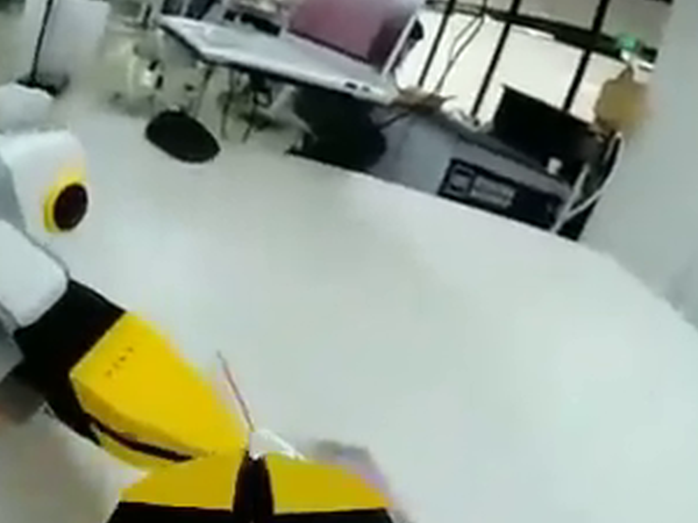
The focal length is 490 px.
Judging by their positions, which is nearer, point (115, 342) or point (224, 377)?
point (115, 342)

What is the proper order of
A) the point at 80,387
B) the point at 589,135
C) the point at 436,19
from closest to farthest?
the point at 80,387, the point at 589,135, the point at 436,19

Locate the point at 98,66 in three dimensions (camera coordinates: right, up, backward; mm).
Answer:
(-1994, 1617, -3415)

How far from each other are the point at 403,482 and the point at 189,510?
0.580 ft

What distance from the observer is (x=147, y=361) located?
112 mm

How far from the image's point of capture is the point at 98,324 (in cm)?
11.0

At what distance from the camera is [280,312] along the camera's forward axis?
323mm

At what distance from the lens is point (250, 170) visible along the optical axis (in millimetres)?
565

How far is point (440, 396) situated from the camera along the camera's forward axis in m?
0.315

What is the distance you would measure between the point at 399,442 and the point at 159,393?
0.179 meters

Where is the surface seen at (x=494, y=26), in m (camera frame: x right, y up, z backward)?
(1.545, 2.250, -4.343)

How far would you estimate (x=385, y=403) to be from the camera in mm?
285

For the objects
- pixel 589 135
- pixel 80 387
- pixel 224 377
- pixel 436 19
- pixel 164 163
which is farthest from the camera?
pixel 436 19

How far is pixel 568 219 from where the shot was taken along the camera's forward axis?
2736 mm

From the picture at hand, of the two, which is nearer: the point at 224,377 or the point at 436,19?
the point at 224,377

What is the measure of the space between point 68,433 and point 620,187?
299.6cm

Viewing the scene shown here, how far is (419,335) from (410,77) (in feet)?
17.674

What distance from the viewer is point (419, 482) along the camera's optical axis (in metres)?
0.237

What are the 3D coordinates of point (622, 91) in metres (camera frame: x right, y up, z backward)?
(1.560, 0.873, -2.301)

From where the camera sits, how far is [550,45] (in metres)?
3.807

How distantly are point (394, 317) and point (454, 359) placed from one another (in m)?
0.058

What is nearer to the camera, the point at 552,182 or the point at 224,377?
the point at 224,377

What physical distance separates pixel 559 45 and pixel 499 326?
4177 mm
